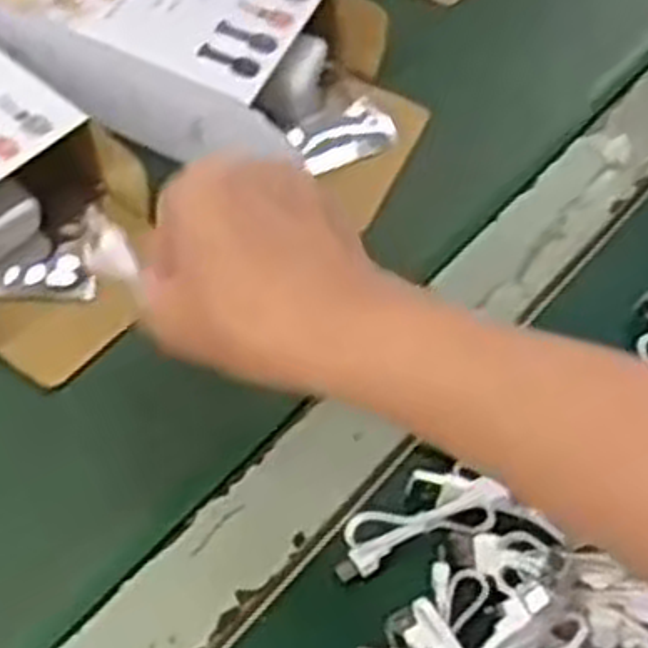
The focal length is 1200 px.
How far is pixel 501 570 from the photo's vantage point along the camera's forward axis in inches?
17.76

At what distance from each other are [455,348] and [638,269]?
26.2 cm

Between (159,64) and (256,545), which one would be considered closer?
(256,545)

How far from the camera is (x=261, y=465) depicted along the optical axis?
0.479m

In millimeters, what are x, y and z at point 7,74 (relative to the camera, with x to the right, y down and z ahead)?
(-140, -110, 515)

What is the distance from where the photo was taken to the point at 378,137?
595 millimetres

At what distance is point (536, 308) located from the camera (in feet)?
1.778

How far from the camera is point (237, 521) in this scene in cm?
46.7

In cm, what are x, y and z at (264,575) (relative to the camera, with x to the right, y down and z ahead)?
(-2.3, 9.4, 45.5)

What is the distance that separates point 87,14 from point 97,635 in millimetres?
283

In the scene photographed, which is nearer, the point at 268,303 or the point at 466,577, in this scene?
the point at 268,303

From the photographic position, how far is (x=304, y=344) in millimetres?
377

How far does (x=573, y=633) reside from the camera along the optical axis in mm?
428

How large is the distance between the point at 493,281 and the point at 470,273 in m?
0.012

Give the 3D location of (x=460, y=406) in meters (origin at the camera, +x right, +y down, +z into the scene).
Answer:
(0.039, 0.024, 0.356)

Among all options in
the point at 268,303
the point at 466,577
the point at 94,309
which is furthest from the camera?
the point at 94,309

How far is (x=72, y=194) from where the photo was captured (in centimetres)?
53.6

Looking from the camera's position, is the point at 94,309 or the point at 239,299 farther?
the point at 94,309

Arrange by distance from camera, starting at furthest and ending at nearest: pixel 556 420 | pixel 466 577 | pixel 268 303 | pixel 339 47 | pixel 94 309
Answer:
pixel 339 47 → pixel 94 309 → pixel 466 577 → pixel 268 303 → pixel 556 420

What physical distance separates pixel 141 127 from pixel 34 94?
0.209 feet

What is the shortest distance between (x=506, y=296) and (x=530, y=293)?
0.034 feet

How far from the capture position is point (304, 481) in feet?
1.563

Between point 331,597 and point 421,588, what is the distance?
34 millimetres
